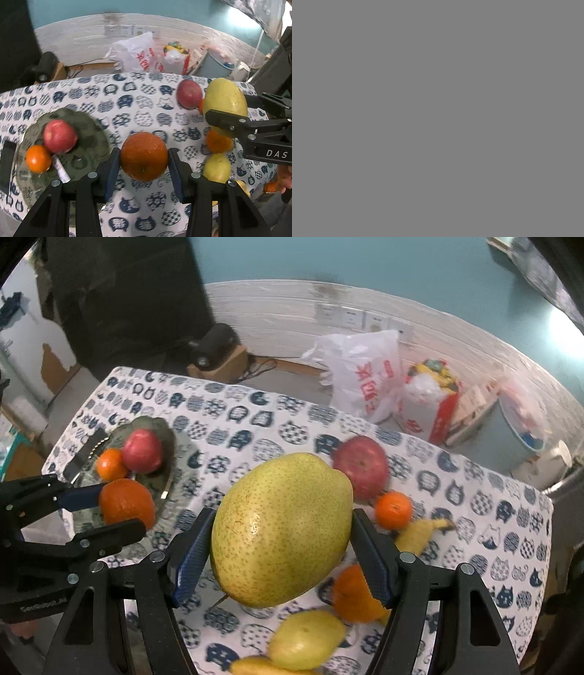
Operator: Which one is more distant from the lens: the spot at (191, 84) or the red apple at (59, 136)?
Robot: It's the spot at (191, 84).
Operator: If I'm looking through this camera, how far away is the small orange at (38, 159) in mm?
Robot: Estimated at 180 mm.
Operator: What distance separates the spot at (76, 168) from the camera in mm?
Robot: That's 230 mm.
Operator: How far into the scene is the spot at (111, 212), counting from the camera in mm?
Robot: 191 mm.
